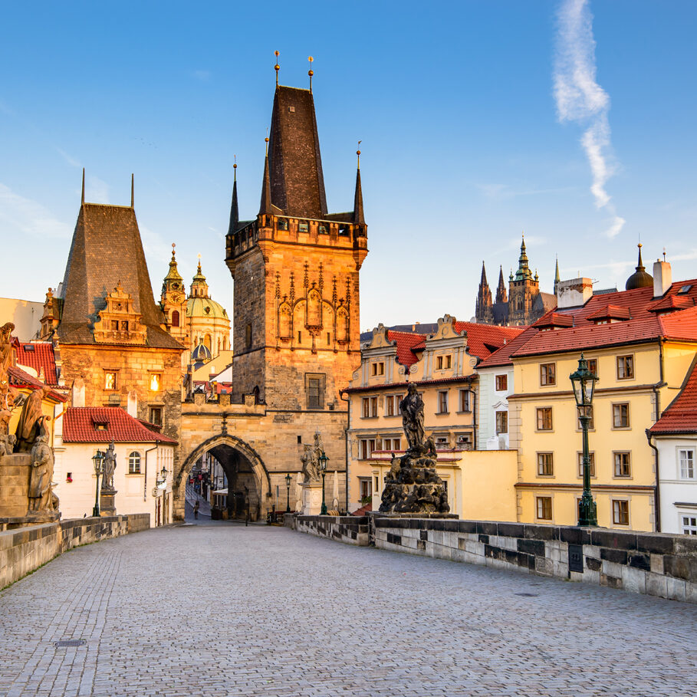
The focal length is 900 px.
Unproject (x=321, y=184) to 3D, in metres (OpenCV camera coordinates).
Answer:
(-1.86, -11.35, 62.00)

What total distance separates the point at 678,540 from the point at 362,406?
41285 mm

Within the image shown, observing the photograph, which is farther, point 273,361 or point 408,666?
point 273,361

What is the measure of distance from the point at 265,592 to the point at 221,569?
374 cm

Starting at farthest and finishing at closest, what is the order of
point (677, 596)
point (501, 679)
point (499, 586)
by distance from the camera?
point (499, 586)
point (677, 596)
point (501, 679)

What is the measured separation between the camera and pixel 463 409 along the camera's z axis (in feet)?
143

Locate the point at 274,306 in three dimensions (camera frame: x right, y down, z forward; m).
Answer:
(-4.73, -2.68, 57.03)

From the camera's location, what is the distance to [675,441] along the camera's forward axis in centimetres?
3119

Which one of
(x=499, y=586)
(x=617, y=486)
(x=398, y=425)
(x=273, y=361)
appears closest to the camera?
(x=499, y=586)

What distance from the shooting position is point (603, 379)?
3522 centimetres

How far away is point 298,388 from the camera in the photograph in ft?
186

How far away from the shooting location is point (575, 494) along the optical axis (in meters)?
35.1

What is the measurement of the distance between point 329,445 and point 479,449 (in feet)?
55.9

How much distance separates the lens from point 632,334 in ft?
113

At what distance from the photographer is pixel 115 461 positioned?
38250mm

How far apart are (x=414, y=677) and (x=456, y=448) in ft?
119

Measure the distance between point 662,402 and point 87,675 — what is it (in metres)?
29.1

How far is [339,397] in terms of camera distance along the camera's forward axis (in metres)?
57.9

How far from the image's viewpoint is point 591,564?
11773 millimetres

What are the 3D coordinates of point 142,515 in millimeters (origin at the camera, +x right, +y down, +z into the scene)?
(-7659, 6207, 33281)

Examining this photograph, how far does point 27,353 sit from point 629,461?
1312 inches

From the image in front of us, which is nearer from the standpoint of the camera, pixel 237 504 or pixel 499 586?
pixel 499 586

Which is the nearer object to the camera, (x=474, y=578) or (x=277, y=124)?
(x=474, y=578)
